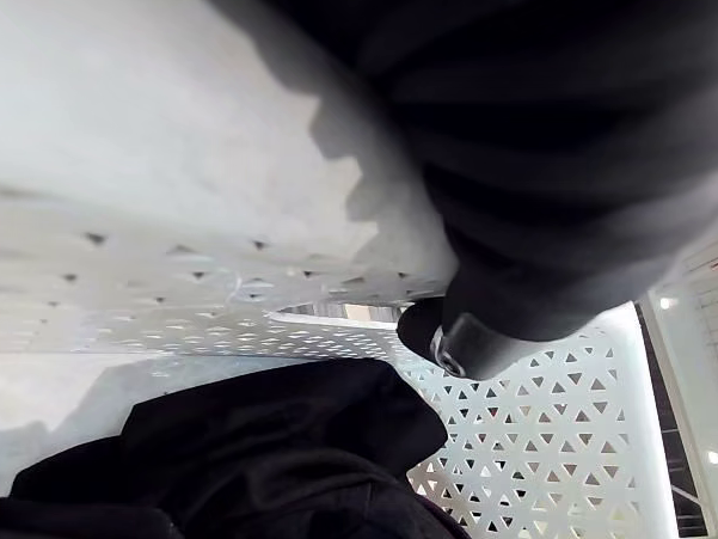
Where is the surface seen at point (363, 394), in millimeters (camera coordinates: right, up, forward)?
(3, -73, 207)

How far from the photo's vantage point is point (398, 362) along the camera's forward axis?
0.775 feet

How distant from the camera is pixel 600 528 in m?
0.17

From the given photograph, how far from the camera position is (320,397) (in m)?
0.19

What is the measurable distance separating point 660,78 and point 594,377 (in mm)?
193

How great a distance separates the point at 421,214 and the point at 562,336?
0.141 ft

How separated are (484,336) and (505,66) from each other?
2.26 inches

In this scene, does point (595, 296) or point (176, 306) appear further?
point (176, 306)

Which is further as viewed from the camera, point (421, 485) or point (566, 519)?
point (421, 485)

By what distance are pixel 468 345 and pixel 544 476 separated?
16.3 centimetres

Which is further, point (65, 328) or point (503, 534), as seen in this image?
point (503, 534)

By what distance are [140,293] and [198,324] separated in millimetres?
38

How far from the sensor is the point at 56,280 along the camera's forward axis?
0.07m

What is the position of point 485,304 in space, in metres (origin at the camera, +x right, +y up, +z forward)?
(0.027, -0.007, 0.075)

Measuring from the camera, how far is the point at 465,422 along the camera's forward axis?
23.1 centimetres

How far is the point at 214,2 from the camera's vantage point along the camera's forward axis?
0.131ft

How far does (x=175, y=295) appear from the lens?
3.39 inches

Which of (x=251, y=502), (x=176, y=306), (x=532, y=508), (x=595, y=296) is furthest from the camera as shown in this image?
(x=532, y=508)

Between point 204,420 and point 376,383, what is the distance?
0.10m

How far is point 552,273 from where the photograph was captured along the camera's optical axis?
0.06 m

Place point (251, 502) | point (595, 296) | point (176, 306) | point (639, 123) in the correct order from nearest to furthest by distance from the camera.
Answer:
point (639, 123)
point (595, 296)
point (176, 306)
point (251, 502)

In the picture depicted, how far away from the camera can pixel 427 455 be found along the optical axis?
20.5 cm

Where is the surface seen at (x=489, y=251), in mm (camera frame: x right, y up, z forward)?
(24, 3, 65)
